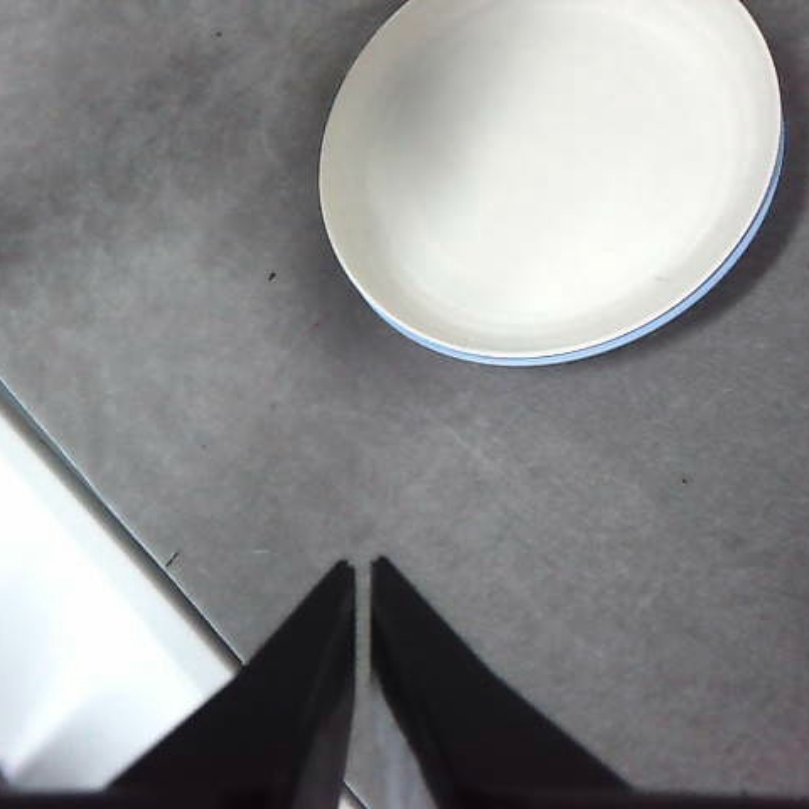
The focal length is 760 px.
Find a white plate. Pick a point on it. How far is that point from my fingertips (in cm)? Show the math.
Where the fingertips would meet: at (365, 584), depth ≈ 12.3 cm
White plate: at (550, 172), depth ≈ 36.2 cm
Ahead = object depth - fingertip depth = 36.2 - 12.3 = 23.9 cm
Right of the fingertips ≈ 9.0 cm
Down from the fingertips ≈ -13.9 cm
Distance = √(ahead² + right² + down²) = √(23.9² + 9.0² + (-13.9)²) = 29.1 cm
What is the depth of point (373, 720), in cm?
32.5
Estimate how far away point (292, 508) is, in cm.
36.7
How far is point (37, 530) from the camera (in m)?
0.414
